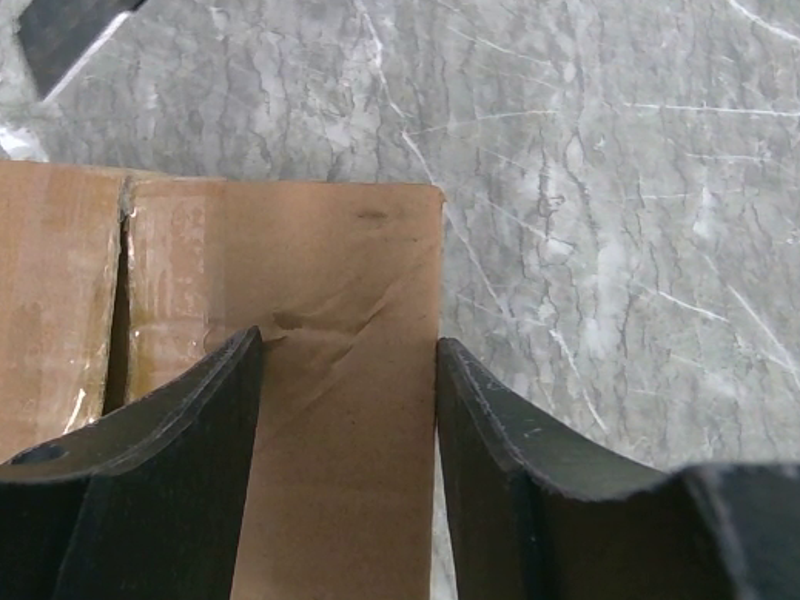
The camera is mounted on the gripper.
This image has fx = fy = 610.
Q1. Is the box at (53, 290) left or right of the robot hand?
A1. left

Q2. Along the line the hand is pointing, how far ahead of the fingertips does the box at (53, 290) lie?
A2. 0.3 in

